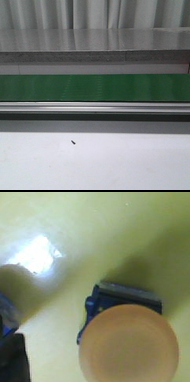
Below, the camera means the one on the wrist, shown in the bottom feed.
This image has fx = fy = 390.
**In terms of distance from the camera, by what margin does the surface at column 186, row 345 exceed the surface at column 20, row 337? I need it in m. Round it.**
0.12

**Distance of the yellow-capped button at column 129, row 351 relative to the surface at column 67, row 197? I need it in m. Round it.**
0.10

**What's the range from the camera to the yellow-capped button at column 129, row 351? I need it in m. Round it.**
0.15

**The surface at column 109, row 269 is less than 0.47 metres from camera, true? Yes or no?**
Yes.

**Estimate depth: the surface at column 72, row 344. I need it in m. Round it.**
0.23

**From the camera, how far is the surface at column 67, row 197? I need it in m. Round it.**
0.22

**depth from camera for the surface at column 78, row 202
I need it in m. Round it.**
0.22

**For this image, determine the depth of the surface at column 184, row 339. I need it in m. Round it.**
0.23

